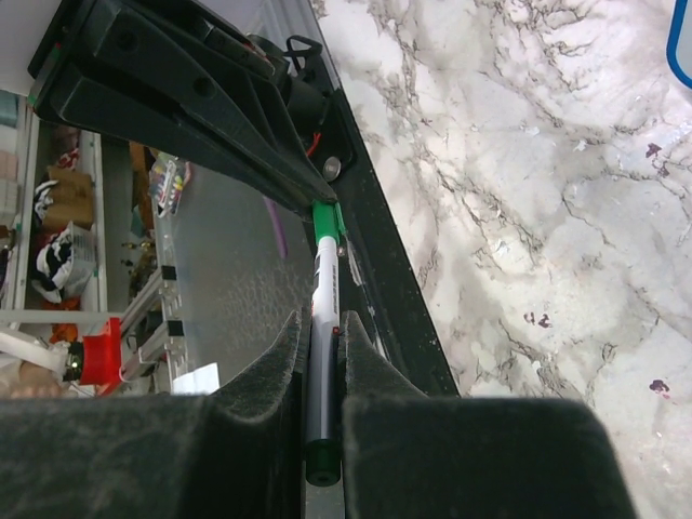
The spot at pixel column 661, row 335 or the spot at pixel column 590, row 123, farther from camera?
That would be the spot at pixel column 590, row 123.
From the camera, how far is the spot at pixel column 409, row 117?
The depth is 17.1 inches.
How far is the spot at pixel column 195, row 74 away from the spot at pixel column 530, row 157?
About 10.4 inches apart.
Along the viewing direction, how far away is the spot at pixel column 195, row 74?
About 6.9 inches from the camera.
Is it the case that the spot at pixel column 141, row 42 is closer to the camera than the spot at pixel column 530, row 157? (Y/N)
Y
